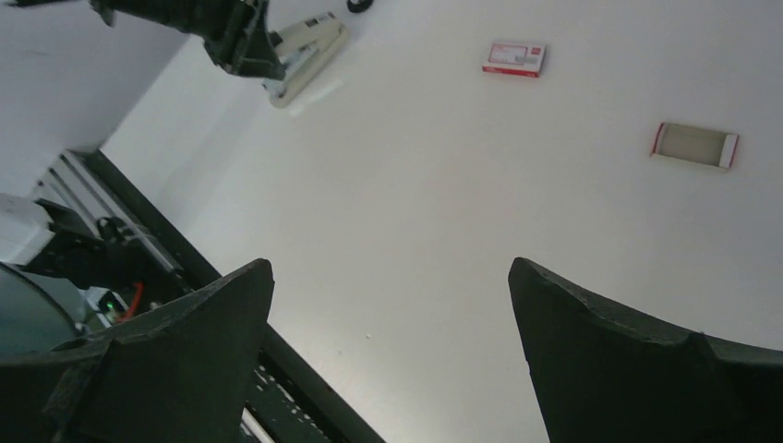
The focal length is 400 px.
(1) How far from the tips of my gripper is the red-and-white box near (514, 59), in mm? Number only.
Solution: 415
